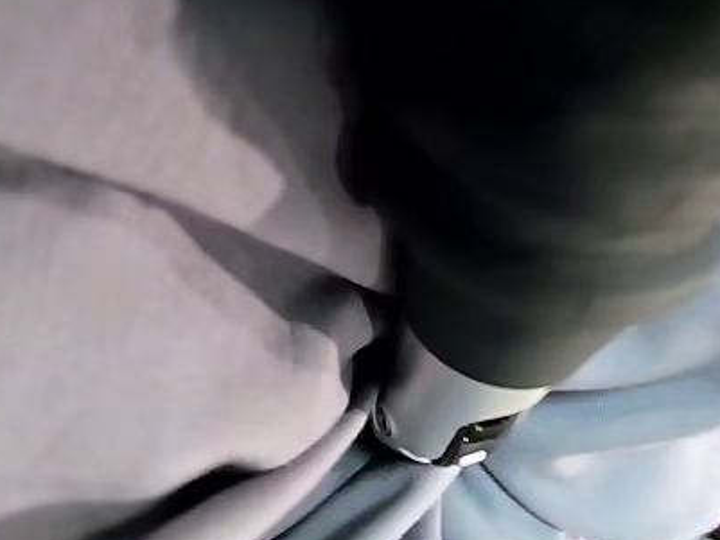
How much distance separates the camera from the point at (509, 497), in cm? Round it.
11 cm.
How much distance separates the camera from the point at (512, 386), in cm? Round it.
8 cm.
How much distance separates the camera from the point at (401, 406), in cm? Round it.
8 cm.
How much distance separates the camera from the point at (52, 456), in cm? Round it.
6 cm.
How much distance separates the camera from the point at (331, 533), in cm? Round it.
9 cm.
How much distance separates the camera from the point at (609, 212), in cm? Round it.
6 cm.
